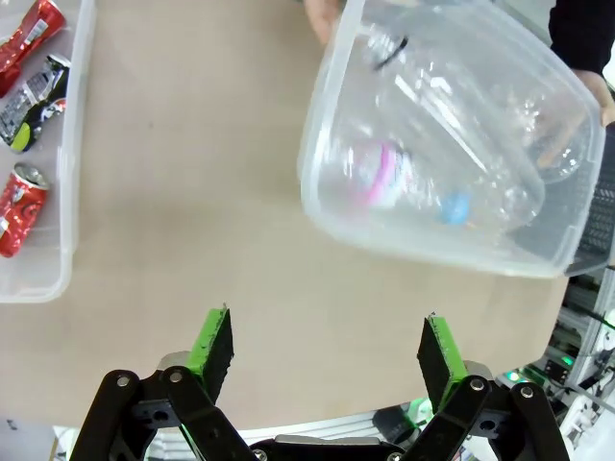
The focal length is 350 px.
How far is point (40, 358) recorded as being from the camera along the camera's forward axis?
354 millimetres

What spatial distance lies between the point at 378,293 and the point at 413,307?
0.076 meters

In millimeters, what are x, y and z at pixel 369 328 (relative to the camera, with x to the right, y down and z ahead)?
(92, 139, 500)

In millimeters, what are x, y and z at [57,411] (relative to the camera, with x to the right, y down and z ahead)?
(-373, 263, 374)

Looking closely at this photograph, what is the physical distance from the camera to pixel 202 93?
35.4 centimetres

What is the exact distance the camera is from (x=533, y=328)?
0.663 meters

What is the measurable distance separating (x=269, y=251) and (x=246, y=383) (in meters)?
0.197

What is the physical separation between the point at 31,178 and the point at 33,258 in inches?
4.12

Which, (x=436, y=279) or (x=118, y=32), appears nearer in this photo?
(x=118, y=32)

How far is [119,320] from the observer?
1.252 ft

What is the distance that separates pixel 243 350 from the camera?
44.3cm

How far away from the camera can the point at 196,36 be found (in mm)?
334

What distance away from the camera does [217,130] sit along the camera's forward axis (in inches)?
14.55

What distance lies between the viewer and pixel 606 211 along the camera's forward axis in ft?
1.749

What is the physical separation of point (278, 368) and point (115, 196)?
12.29 inches

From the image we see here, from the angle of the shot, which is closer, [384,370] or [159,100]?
[159,100]

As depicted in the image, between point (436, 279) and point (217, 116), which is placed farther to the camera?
point (436, 279)

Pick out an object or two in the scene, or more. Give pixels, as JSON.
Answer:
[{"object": "pink label", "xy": [383, 165]}, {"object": "blue cap", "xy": [452, 206]}]
